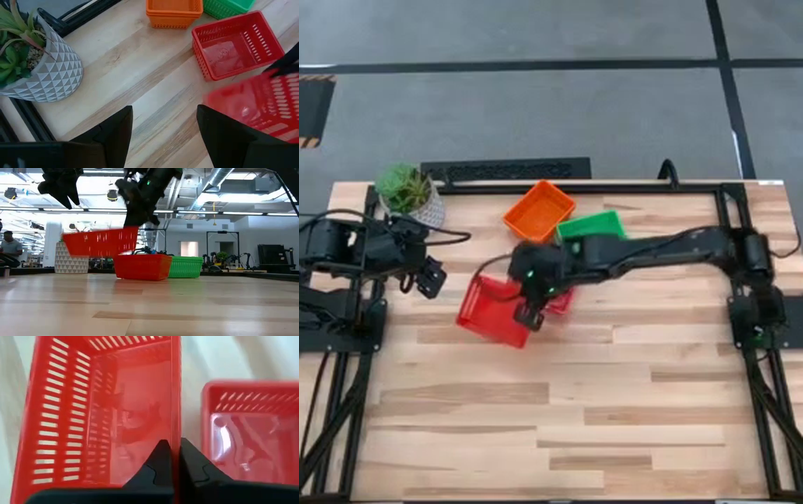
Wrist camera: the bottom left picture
<question>What's the range from the camera to the spot at (279, 436) (cm)? Round it.</question>
<answer>22</answer>
<question>I want to know how far the held basket seen at (104, 402) is from the spot at (181, 443). In cm, please. Round it.</question>
<answer>11</answer>
<question>Estimate how far from the lens the held basket seen at (104, 402) is. In cm, please. Round it.</question>
<answer>19</answer>
<question>how much farther is the spot at (294, 364) compared to the spot at (24, 480)
In cm, please. Round it.</question>
<answer>10</answer>
<question>Is the distance from the camera to the spot at (10, 374) greater than the distance to the spot at (298, 403)? True or false?</question>
<answer>True.</answer>
<question>Distance of the spot at (181, 443) from the lens (cm)? Round it.</question>
<answer>10</answer>
<question>From this vantage point, how far off is the spot at (173, 457) (cm)? Round it.</question>
<answer>9</answer>
